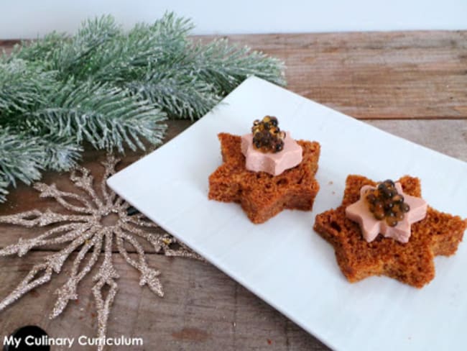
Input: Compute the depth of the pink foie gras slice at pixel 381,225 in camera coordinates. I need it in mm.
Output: 344 mm
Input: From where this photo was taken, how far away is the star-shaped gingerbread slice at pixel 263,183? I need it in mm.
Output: 371 mm
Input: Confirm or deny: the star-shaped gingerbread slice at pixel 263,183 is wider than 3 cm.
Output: Yes
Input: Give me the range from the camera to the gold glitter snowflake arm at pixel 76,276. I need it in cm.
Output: 35.5 cm
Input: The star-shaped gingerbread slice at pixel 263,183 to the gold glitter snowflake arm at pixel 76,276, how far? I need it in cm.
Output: 11.1 cm
